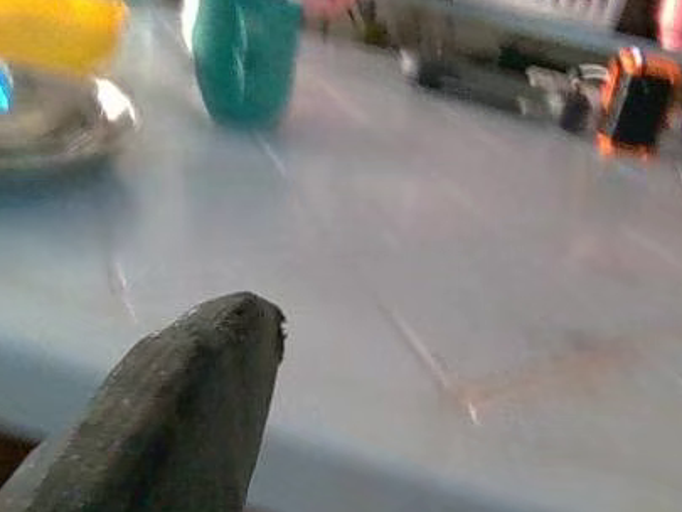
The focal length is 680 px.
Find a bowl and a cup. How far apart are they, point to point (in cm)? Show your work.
Bowl: at (44, 36), depth ≈ 46.0 cm
Cup: at (246, 29), depth ≈ 44.0 cm
Difference in the image plane ≈ 14.4 cm
Depth difference = 46.0 - 44.0 = 2.0 cm
Straight-line distance = √(difference in the image plane² + depth difference²) = √(14.4² + 2.0²) = 14.5 cm
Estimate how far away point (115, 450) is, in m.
0.061
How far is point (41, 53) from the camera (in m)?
0.466
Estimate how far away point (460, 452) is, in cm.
23.9
